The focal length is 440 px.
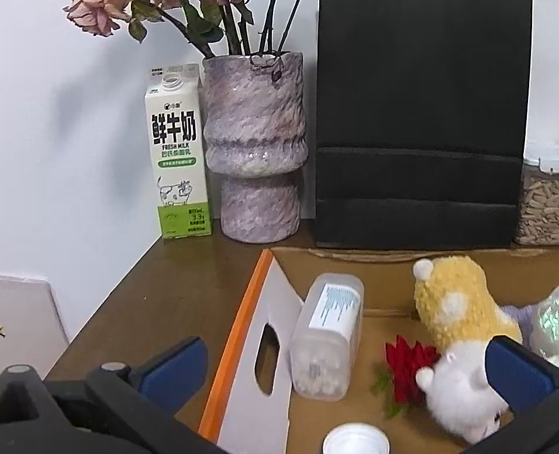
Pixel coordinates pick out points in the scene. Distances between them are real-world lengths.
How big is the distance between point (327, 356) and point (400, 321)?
5.06 inches

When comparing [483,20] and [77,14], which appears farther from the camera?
[483,20]

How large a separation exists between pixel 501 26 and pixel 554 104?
20.0cm

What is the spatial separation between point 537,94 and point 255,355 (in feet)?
1.754

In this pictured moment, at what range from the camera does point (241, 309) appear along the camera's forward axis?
30.3 cm

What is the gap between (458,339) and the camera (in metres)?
0.273

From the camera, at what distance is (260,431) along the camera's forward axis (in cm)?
24.5

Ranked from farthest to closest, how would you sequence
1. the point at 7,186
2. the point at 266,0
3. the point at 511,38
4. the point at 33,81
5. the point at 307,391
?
the point at 7,186 > the point at 33,81 > the point at 266,0 > the point at 511,38 > the point at 307,391

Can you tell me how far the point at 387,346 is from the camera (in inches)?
11.77

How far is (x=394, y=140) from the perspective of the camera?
0.494 meters

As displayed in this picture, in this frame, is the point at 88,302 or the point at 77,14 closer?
the point at 77,14

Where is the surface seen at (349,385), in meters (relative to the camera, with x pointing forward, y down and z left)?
(0.316, 0.122, -0.051)

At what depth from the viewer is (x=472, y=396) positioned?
8.80 inches

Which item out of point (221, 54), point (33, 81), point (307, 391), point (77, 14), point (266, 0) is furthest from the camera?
point (33, 81)

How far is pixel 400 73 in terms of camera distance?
0.464 metres

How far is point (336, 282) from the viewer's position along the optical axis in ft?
1.117

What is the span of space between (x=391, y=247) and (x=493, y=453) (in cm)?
49.0

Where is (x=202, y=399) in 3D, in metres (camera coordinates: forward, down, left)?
(0.319, 0.133, 0.063)

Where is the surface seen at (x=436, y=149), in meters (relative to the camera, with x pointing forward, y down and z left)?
(0.488, -0.093, -0.184)

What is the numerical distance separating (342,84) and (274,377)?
1.105 ft

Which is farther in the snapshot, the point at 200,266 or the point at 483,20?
the point at 200,266

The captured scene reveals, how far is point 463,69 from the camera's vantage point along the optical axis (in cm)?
44.4

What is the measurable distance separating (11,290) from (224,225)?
0.616 m
